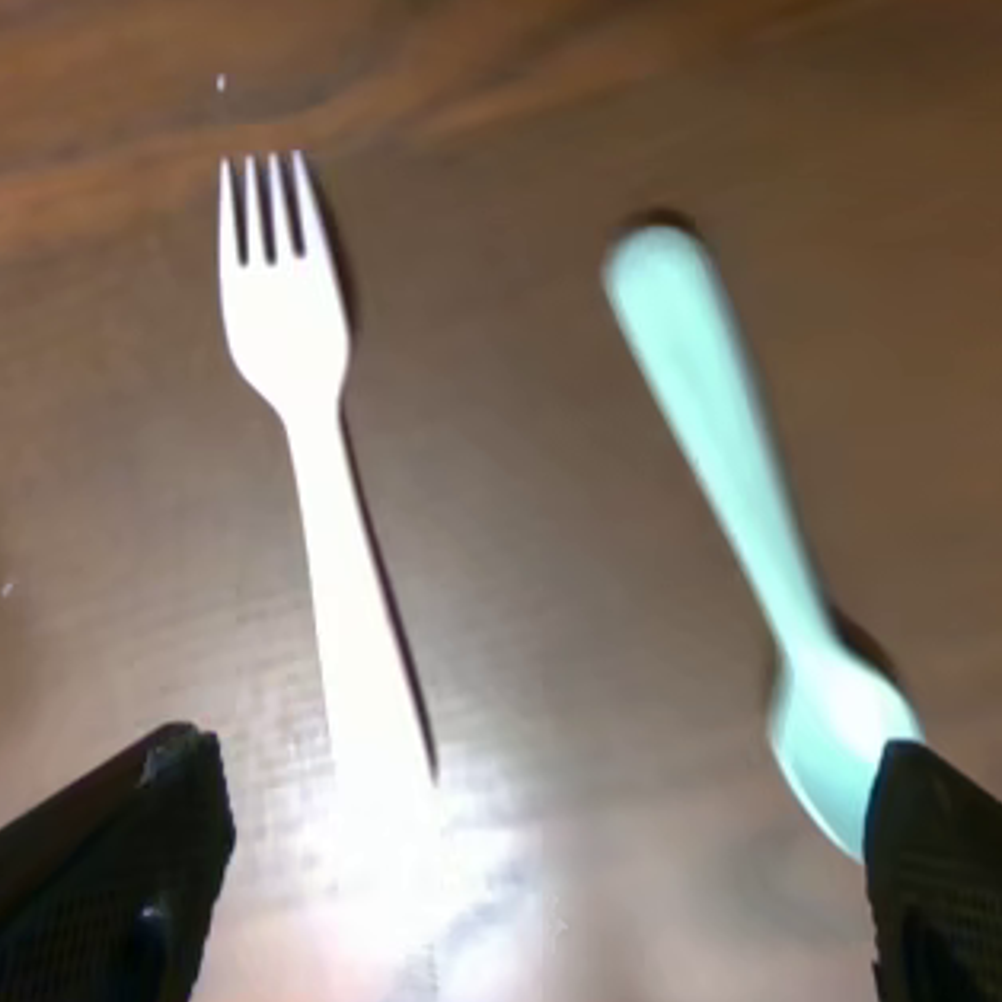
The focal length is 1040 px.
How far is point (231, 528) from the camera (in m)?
0.238
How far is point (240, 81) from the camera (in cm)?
21.8
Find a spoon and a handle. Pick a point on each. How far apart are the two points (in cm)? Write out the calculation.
Spoon: at (837, 710), depth ≈ 24.3 cm
Handle: at (665, 295), depth ≈ 22.3 cm
Difference across the image ≈ 10.4 cm
Depth difference = 24.3 - 22.3 = 2.0 cm
Straight-line distance = √(difference across the image² + depth difference²) = √(10.4² + 2.0²) = 10.6 cm
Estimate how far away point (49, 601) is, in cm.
24.1
